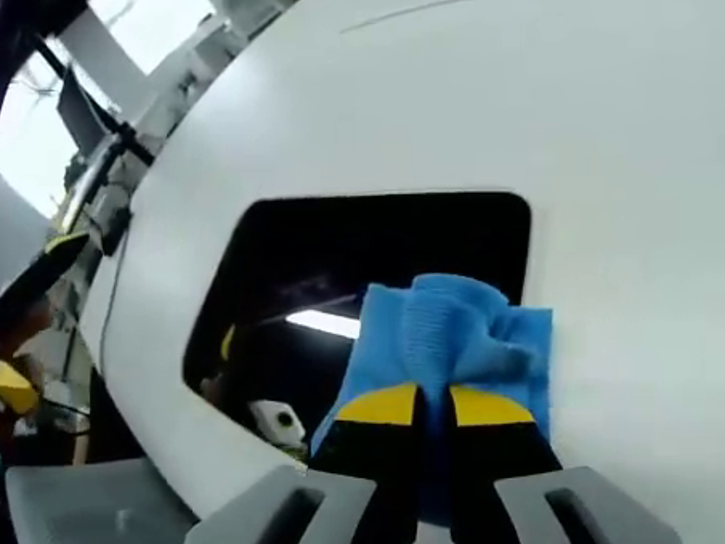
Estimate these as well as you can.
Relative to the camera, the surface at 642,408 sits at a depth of 9 cm.
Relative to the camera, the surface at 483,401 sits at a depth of 9 cm.
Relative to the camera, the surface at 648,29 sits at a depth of 15 cm.
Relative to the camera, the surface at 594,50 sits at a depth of 17 cm.
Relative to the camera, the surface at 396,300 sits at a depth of 13 cm.
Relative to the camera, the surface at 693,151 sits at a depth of 11 cm.
